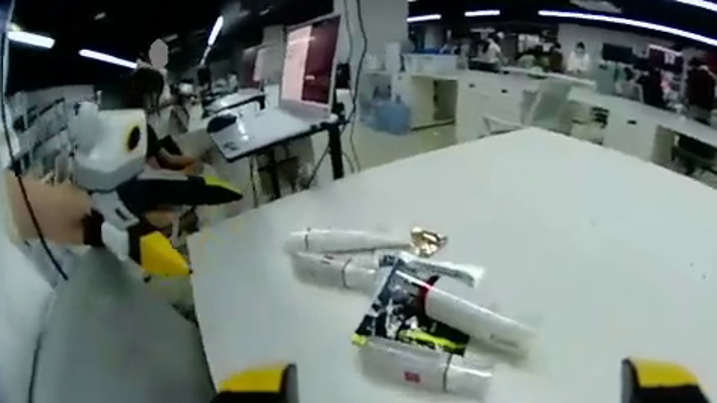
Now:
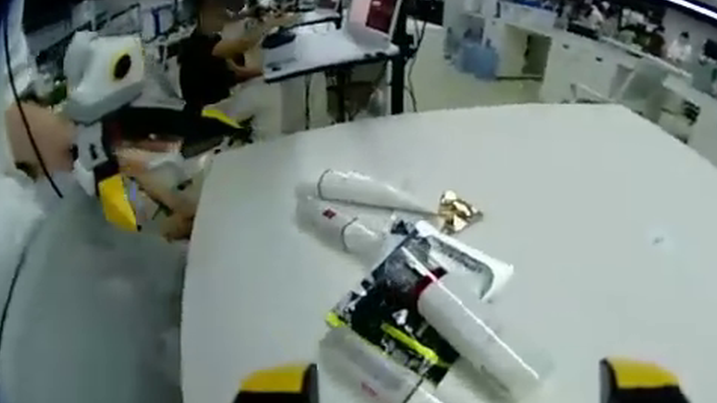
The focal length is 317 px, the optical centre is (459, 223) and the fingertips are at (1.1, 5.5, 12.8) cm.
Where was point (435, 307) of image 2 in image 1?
[439, 305]
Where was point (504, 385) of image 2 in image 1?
[514, 344]
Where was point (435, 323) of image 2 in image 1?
[443, 319]
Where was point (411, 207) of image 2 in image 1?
[389, 244]
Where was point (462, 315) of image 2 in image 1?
[462, 306]
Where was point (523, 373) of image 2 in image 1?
[523, 329]
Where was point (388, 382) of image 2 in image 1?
[427, 363]
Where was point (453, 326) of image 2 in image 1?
[459, 312]
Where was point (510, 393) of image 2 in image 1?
[520, 349]
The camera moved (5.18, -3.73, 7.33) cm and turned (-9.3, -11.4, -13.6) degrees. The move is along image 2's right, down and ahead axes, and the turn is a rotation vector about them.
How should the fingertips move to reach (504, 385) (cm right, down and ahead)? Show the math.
Match in image 1: (514, 344)
Lens distortion: too large to triangulate
Depth by eye ≈ 21.5 cm
Right of the camera ≈ 3.5 cm
Down from the camera ≈ 12.3 cm
From the fingertips = (right, down, depth) - fingertips = (3.5, 12.3, 21.5) - (1.1, 5.5, 12.8) = (2.4, 6.8, 8.7) cm
Would the fingertips close on that exact spot? no
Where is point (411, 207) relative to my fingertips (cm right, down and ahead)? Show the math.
Match in image 1: (389, 244)
Lens distortion: small
With the camera's turn undone = (389, 244) rotated by (9.3, 11.4, 13.6) degrees = (456, 183)
Shift in x = 456 - 411 = 45 px
Pixels from centre = 456 - 459 = -3 px
Depth = (focal length · move right - pixels from centre · move ahead) / shift = (317 · 5.18 - (-3) · 7.33) / 45 = (1642.06 - (-21.99)) / 45 = 1664.05 / 45 = 37.0 cm
Right of the camera = (x - centre x) · depth / focal length = (411 - 459) · 37.0 / 317 = -5.6 cm
Down from the camera = (y - centre y) · depth / focal length = (207 - 223) · 37.0 / 317 = -1.9 cm
From the fingertips = (right, down, depth) - fingertips = (-5.6, -1.9, 37.0) - (1.1, 5.5, 12.8) = (-6.7, -7.4, 24.2) cm
Would the fingertips close on that exact spot? no
